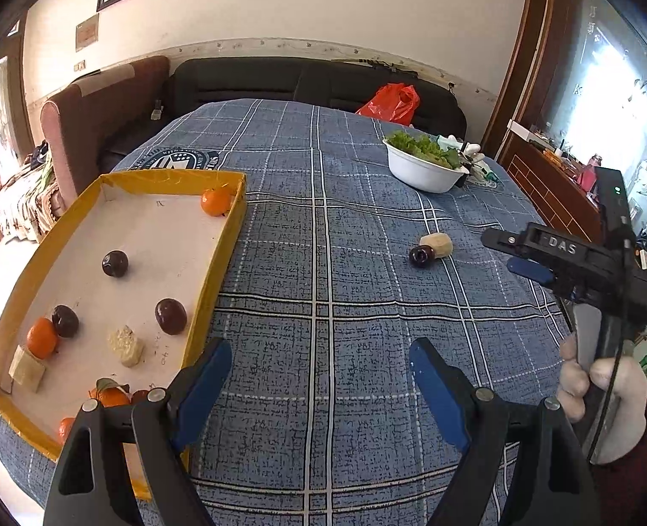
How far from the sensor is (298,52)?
123.8cm

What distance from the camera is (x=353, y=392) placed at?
17.7 centimetres

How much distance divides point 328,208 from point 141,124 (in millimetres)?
1464

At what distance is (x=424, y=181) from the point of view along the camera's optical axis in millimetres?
360

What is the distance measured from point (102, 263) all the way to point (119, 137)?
1.326 metres

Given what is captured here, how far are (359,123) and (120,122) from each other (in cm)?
132.5

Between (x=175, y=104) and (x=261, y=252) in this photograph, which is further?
(x=175, y=104)

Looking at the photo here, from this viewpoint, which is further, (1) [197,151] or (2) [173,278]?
(1) [197,151]

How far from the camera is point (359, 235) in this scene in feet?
0.984

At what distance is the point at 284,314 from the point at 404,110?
1029 mm

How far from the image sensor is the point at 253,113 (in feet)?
1.773

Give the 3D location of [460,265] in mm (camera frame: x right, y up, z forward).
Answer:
(172, -2, 296)

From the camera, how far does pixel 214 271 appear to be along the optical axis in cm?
18.9

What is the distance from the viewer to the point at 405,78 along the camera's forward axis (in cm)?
123.4

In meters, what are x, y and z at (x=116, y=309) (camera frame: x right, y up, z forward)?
(-0.189, -0.041, 0.180)

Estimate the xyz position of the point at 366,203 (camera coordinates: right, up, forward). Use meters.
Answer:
(0.058, 0.081, 0.347)

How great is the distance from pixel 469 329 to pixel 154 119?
1723 millimetres

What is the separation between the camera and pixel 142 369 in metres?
0.153

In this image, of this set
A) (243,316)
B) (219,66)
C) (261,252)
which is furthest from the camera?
(219,66)

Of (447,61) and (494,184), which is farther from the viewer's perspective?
(447,61)

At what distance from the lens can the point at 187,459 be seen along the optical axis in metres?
0.117

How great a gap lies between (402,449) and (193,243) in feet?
0.886

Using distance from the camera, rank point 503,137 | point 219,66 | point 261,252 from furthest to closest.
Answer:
1. point 503,137
2. point 219,66
3. point 261,252
